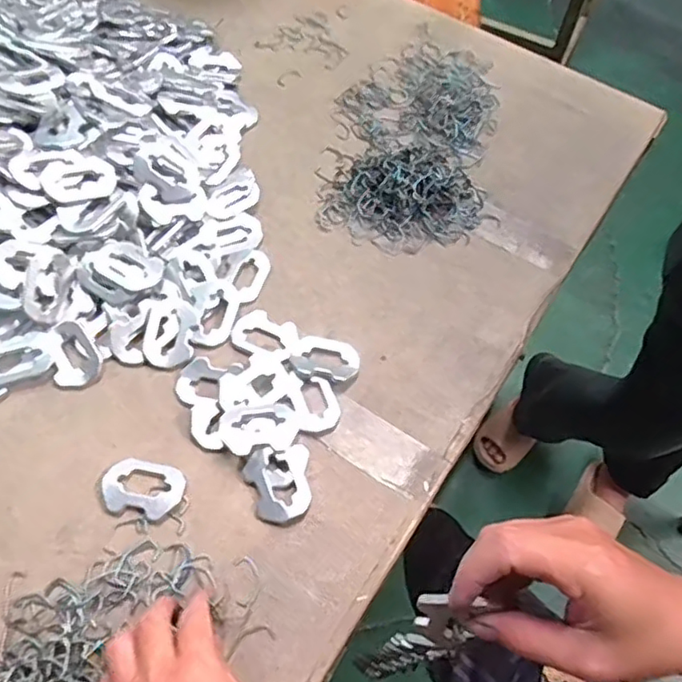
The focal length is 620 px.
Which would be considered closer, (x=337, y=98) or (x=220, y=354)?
(x=220, y=354)

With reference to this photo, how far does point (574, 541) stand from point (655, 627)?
55mm

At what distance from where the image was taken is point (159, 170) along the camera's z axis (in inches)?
22.40

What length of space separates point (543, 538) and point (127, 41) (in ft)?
2.248

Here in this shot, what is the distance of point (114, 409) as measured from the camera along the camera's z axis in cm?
51.4

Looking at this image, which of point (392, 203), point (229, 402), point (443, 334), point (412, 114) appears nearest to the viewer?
point (229, 402)

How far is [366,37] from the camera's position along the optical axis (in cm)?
78.4

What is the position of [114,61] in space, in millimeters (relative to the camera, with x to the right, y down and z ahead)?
(-245, -305, 674)

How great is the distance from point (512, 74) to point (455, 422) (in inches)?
19.10

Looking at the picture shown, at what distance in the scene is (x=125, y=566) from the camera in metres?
0.453

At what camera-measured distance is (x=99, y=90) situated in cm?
62.0

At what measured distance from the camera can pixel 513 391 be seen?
1.365 meters

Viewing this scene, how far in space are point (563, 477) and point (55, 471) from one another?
3.637ft

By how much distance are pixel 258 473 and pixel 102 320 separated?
0.200 m

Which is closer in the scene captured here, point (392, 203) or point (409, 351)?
point (409, 351)

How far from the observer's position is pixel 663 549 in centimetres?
131.7

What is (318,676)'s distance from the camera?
424mm

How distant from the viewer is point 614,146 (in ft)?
2.338

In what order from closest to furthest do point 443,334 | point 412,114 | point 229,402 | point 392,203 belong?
point 229,402 → point 443,334 → point 392,203 → point 412,114

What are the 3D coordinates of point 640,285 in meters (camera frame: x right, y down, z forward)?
(0.865, -0.161, 1.741)

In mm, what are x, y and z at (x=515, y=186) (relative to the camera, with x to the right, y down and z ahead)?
(194, -171, 669)

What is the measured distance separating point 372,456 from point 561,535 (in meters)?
0.231
